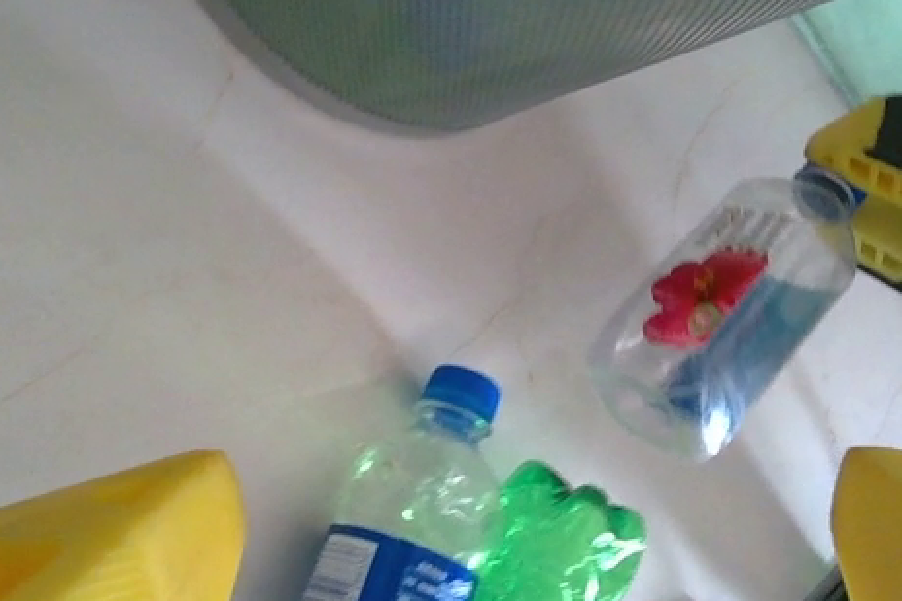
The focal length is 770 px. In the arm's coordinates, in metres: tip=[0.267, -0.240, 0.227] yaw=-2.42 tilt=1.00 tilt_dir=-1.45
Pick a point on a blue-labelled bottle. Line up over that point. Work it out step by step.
Blue-labelled bottle: at (387, 600)
Where the gripper would land: (109, 473)
Gap right in the image ≈ 0.075 m
Gap up in the image ≈ -0.039 m
Image right, in the arm's axes = (cos(yaw), sin(yaw)) = (cos(-2.42), sin(-2.42)) = (-0.751, -0.661)
Image up, in the arm's axes = (-sin(yaw), cos(yaw)) = (0.661, -0.751)
Move = gap right × image right + gap up × image up = 0.075 × (-0.751, -0.661) + (-0.039) × (0.661, -0.751) = (-0.082, -0.020) m
Target = tip + move = (0.267, -0.240) + (-0.082, -0.020) = (0.185, -0.260) m
Distance to move = √((-0.082)² + (-0.020)²) = 0.084 m
Lined up already (within 0.02 m)? 0.084 ≥ 0.02, so no
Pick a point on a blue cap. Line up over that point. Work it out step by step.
Blue cap: at (455, 386)
Where the gripper would land: (109, 473)
Gap right in the image ≈ 0.114 m
Gap up in the image ≈ 0.031 m
Image right, in the arm's axes = (cos(yaw), sin(yaw)) = (cos(-2.42), sin(-2.42)) = (-0.751, -0.661)
Image up, in the arm's axes = (-sin(yaw), cos(yaw)) = (0.661, -0.751)
Move = gap right × image right + gap up × image up = 0.114 × (-0.751, -0.661) + 0.031 × (0.661, -0.751) = (-0.065, -0.099) m
Target = tip + move = (0.267, -0.240) + (-0.065, -0.099) = (0.202, -0.339) m
Distance to move = √((-0.065)² + (-0.099)²) = 0.118 m
Lined up already (within 0.02 m)? 0.118 ≥ 0.02, so no
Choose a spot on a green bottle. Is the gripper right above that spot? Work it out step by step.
Green bottle: at (564, 565)
Where the gripper would land: (109, 473)
Gap right in the image ≈ 0.145 m
Gap up in the image ≈ -0.034 m
Image right, in the arm's axes = (cos(yaw), sin(yaw)) = (cos(-2.42), sin(-2.42)) = (-0.751, -0.661)
Image up, in the arm's axes = (-sin(yaw), cos(yaw)) = (0.661, -0.751)
Move = gap right × image right + gap up × image up = 0.145 × (-0.751, -0.661) + (-0.034) × (0.661, -0.751) = (-0.131, -0.070) m
Target = tip + move = (0.267, -0.240) + (-0.131, -0.070) = (0.136, -0.310) m
Distance to move = √((-0.131)² + (-0.070)²) = 0.149 m
Lined up (within 0.02 m)? 0.149 ≥ 0.02, so no
